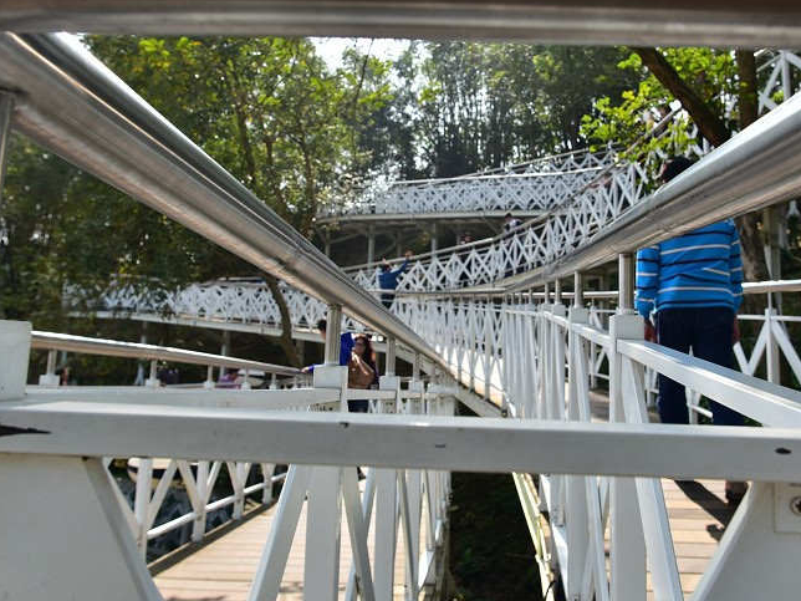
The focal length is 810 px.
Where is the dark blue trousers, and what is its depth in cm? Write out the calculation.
Location: (699, 344)
Edge pixels: (687, 423), (699, 306)
Apparent size = sqrt((699 - 687)^2 + (423 - 306)^2) = 118 px
Real size: about 57.0 cm
Depth = focal length * real size / apparent size = 810 * 57.0 / 118 = 391.3 cm
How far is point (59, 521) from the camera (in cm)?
96.2
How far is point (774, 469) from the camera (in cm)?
92.5
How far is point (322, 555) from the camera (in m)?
1.928
